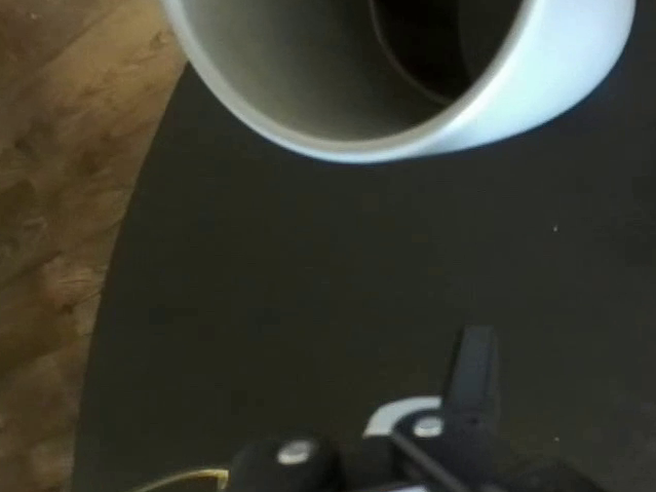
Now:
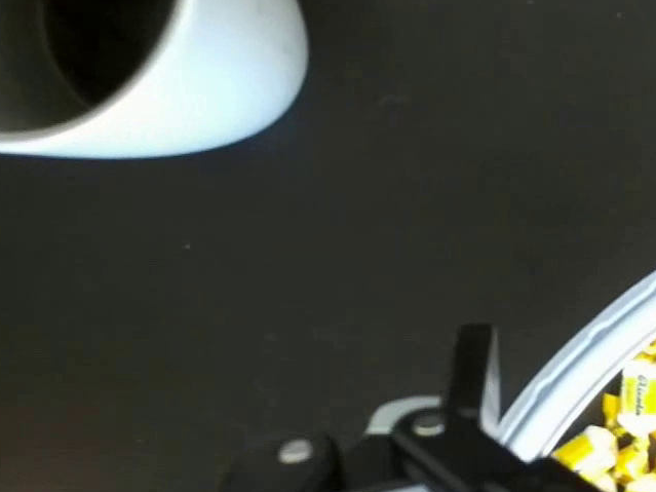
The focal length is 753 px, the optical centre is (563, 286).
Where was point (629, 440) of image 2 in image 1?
out of view
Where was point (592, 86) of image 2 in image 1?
out of view
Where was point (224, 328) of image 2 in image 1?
[608, 303]
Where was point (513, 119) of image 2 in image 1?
out of view
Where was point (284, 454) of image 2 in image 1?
on the gripper
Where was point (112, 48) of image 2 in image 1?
[438, 29]
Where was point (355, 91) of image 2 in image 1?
out of view
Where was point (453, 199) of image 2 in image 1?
out of view
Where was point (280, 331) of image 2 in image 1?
out of view
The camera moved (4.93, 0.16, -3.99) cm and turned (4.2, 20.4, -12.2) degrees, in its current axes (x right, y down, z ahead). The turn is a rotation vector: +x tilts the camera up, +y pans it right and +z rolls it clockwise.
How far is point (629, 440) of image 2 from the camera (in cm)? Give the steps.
In image 1: out of view, so can't triangulate
Estimated depth ≈ 27.3 cm
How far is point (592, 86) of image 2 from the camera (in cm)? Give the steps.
In image 1: out of view, so can't triangulate
Estimated depth ≈ 27.2 cm
